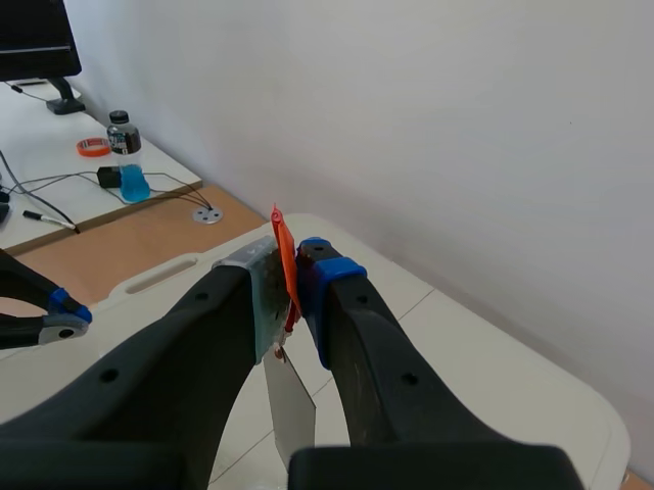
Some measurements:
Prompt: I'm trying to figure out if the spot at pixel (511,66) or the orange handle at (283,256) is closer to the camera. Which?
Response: Going with the orange handle at (283,256).

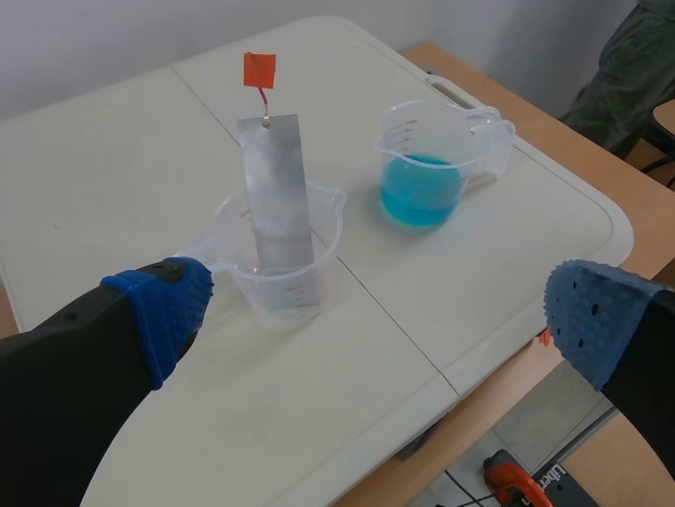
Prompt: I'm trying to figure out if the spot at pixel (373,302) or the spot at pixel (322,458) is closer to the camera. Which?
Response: Going with the spot at pixel (322,458).

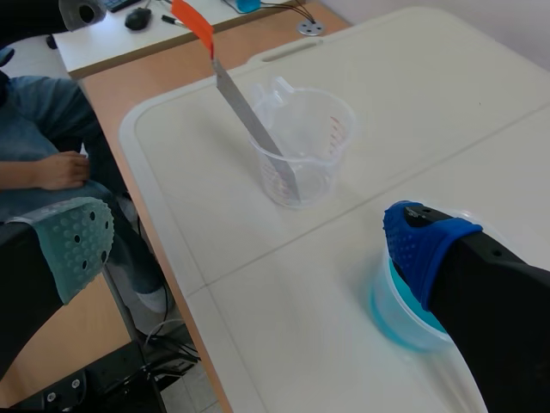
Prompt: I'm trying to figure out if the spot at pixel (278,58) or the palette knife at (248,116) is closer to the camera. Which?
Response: Going with the palette knife at (248,116).

